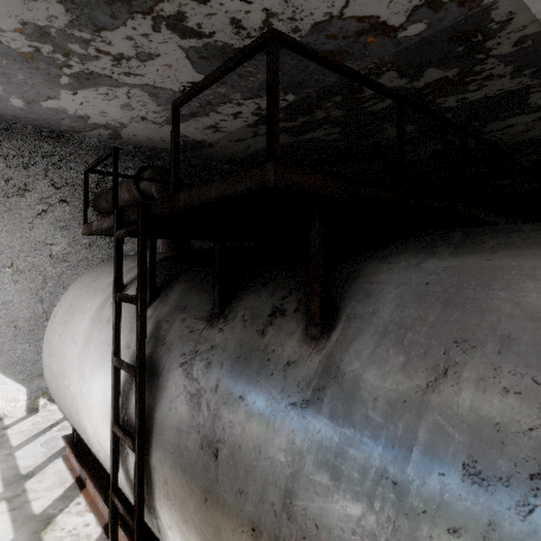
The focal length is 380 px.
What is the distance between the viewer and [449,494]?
1460 millimetres

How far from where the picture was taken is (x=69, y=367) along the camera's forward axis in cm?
528

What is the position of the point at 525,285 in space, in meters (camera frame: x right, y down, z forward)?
(1.14, 0.06, 1.76)

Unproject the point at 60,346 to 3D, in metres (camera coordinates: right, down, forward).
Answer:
(-3.22, 1.14, 5.77)

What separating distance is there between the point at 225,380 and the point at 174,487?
918mm

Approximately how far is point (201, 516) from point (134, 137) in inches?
372

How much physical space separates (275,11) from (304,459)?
534 centimetres

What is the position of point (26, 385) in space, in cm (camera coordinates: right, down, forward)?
(-579, 269, 895)

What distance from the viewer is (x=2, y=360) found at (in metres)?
8.63

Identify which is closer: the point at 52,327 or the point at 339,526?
the point at 339,526

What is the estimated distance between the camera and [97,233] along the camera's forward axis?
475 centimetres

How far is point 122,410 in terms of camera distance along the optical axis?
12.1 feet

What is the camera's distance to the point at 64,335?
19.0ft

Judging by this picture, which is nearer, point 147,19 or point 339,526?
point 339,526

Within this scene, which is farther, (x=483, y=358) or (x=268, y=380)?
(x=268, y=380)

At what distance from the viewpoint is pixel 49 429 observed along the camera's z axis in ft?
26.9

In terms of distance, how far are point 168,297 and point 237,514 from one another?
87.1 inches

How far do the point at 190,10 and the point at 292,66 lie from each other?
2.11 meters

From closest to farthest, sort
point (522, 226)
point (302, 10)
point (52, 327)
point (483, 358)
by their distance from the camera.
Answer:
point (483, 358) → point (522, 226) → point (302, 10) → point (52, 327)

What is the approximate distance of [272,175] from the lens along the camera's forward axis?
6.37ft

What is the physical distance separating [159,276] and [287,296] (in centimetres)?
243

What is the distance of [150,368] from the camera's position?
3418 mm

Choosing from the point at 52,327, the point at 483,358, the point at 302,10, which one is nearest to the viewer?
the point at 483,358
